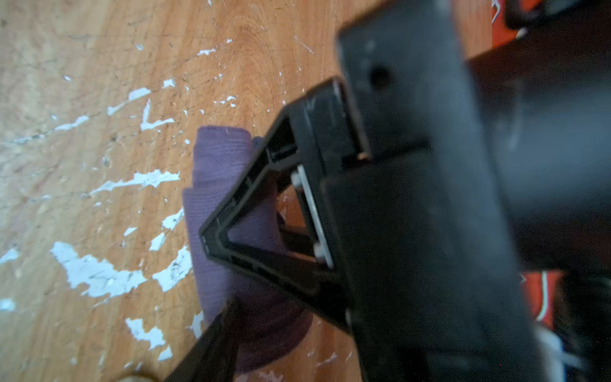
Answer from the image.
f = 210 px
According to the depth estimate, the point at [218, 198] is 10 centimetres from the camera.
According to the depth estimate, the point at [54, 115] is 10 centimetres from the camera.
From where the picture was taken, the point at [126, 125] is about 11 centimetres away.
